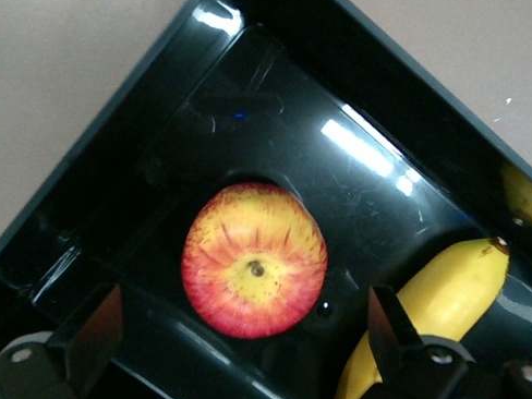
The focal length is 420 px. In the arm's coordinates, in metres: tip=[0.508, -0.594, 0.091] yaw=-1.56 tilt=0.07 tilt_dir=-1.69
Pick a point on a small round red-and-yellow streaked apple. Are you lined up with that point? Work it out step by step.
Small round red-and-yellow streaked apple: at (254, 250)
Going straight down, the gripper lands at: (244, 283)
Error right in the picture ≈ 0.005 m
Error up in the picture ≈ 0.016 m
Picture right, in the arm's axes = (cos(yaw), sin(yaw)) = (cos(-1.56), sin(-1.56)) = (0.011, -1.000)
Picture up, in the arm's axes = (-sin(yaw), cos(yaw)) = (1.000, 0.011)
Move = error right * picture right + error up * picture up = 0.005 * (0.011, -1.000) + 0.016 * (1.000, 0.011) = (0.016, -0.005) m
Goal = tip + move = (0.508, -0.594) + (0.016, -0.005) = (0.524, -0.599) m
Distance to move = sqrt(0.016^2 + (-0.005)^2) = 0.017 m
Lined up (within 0.02 m)? 0.017 < 0.02, so yes
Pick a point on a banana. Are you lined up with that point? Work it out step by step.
Banana: at (448, 295)
Going straight down, the gripper lands at: (244, 283)
Error right in the picture ≈ 0.113 m
Error up in the picture ≈ -0.025 m
Picture right, in the arm's axes = (cos(yaw), sin(yaw)) = (cos(-1.56), sin(-1.56)) = (0.011, -1.000)
Picture up, in the arm's axes = (-sin(yaw), cos(yaw)) = (1.000, 0.011)
Move = error right * picture right + error up * picture up = 0.113 * (0.011, -1.000) + (-0.025) * (1.000, 0.011) = (-0.024, -0.113) m
Goal = tip + move = (0.508, -0.594) + (-0.024, -0.113) = (0.484, -0.707) m
Distance to move = sqrt((-0.024)^2 + (-0.113)^2) = 0.116 m
Lined up (within 0.02 m)? 0.116 >= 0.02, so no
